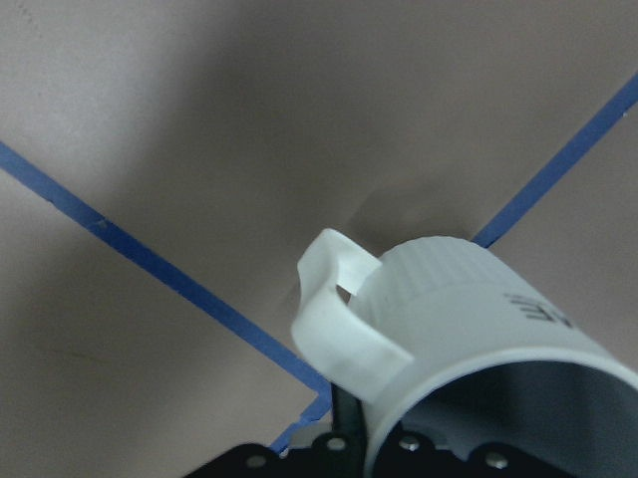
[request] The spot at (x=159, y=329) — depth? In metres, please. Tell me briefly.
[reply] The camera sees the spot at (x=159, y=329) at a depth of 0.218 m.
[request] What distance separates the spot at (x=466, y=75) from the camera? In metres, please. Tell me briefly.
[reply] Along the camera's viewing axis, the spot at (x=466, y=75) is 0.192 m out.
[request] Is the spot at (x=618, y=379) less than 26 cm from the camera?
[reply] yes
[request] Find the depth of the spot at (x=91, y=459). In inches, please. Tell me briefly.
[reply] The spot at (x=91, y=459) lies at roughly 9.3 in from the camera.
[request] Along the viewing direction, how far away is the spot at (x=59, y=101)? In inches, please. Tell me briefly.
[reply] Along the camera's viewing axis, the spot at (x=59, y=101) is 7.4 in out.
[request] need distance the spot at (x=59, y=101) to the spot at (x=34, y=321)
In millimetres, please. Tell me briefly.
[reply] Going straight from the spot at (x=59, y=101) to the spot at (x=34, y=321) covers 101 mm.
